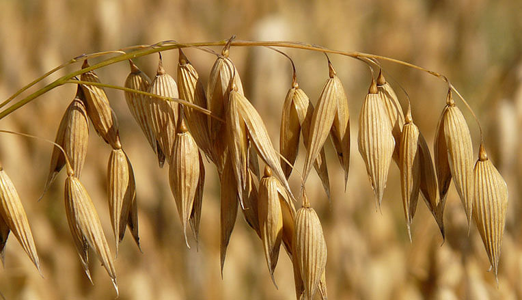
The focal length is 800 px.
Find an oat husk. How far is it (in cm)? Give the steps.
Location: (489, 206)
Opposite edges: (481, 143), (497, 281)
Apparent span = √((497 − 481)² + (281 − 143)²) = 139 px
Physical span ≈ 2.5 cm
Distance from the camera = focal length × physical span / apparent span = 800 × 2.5 / 139 = 14.4 cm
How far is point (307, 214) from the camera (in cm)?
14.2
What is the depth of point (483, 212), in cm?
14.5
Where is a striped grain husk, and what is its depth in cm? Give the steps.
Location: (459, 154)
Opposite edges: (449, 91), (470, 223)
Apparent span = √((470 − 449)² + (223 − 91)²) = 134 px
Physical span ≈ 2.4 cm
Distance from the camera = focal length × physical span / apparent span = 800 × 2.4 / 134 = 14.3 cm
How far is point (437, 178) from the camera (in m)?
0.15
